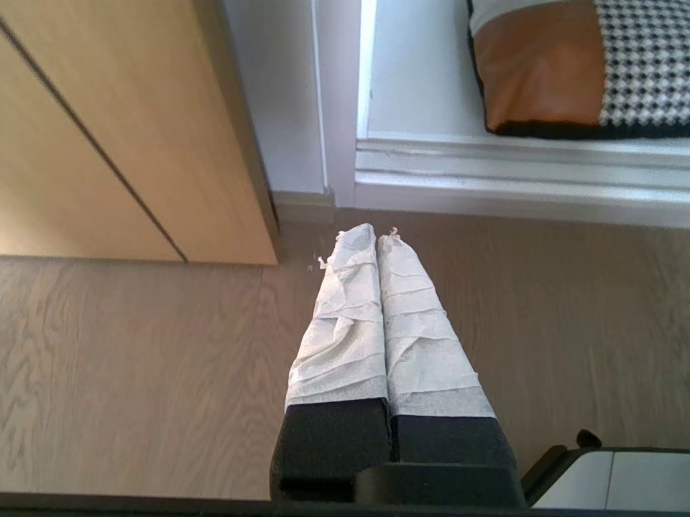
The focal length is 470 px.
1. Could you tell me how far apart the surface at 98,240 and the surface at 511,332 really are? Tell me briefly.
Looks like 66.3cm.
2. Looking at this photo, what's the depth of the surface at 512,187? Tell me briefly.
78.6cm, roughly.
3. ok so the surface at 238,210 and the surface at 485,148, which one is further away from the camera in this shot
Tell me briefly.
The more distant is the surface at 485,148.
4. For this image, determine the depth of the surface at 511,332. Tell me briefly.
I'd estimate 75.9cm.
